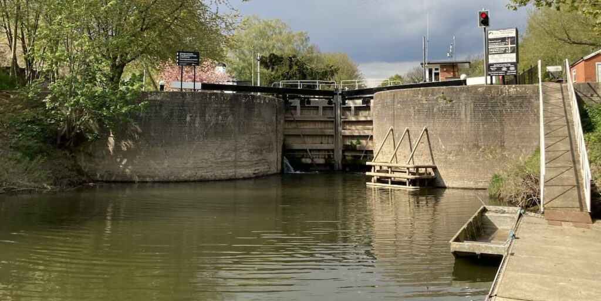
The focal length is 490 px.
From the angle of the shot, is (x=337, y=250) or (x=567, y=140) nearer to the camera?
(x=337, y=250)

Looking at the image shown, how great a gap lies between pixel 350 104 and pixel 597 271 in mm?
21222

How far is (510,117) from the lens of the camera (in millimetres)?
17578

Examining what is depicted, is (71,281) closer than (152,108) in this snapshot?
Yes

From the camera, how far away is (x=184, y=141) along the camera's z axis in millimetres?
20438

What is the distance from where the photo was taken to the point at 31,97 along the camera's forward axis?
1955 cm

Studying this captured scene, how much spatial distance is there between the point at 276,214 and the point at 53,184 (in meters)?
9.64

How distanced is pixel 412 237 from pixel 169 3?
61.0 ft

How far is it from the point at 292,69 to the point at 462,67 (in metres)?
15.9

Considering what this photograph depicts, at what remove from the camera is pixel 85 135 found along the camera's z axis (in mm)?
20172

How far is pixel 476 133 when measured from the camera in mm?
17891

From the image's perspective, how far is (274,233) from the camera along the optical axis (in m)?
10.0

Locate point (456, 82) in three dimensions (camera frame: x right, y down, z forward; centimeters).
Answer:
(772, -336, 2408)

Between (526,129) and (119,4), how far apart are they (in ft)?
55.0

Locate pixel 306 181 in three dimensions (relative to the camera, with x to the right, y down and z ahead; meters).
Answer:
(0.26, 1.31, 20.75)

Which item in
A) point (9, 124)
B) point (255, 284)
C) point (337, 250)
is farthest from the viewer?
point (9, 124)

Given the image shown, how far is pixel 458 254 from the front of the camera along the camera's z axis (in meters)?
7.70

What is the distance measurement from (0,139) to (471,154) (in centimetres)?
1720

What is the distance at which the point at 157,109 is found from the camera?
20.3 m

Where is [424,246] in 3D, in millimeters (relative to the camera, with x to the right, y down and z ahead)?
(2233, 1735, 8789)

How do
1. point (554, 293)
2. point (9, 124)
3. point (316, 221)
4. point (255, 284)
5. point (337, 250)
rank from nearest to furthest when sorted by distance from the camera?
point (554, 293) → point (255, 284) → point (337, 250) → point (316, 221) → point (9, 124)

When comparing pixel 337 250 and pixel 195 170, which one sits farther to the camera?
pixel 195 170

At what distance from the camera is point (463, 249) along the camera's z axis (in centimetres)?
749
